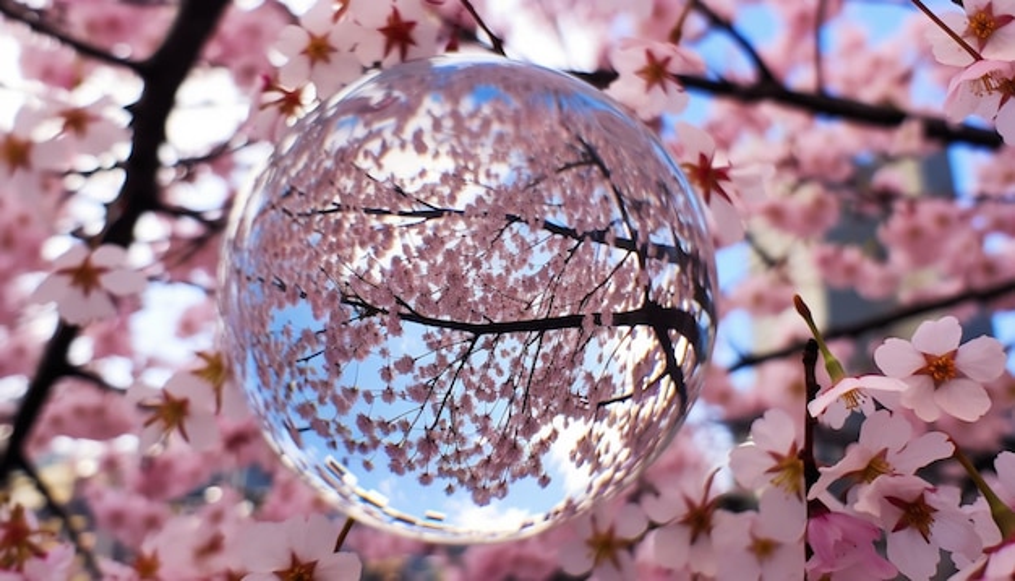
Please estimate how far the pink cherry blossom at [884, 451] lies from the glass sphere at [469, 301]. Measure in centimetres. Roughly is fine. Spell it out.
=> eight centimetres
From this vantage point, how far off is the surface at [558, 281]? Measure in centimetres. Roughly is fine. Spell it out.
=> twenty-two centimetres
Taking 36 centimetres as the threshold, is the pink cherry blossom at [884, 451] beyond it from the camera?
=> no
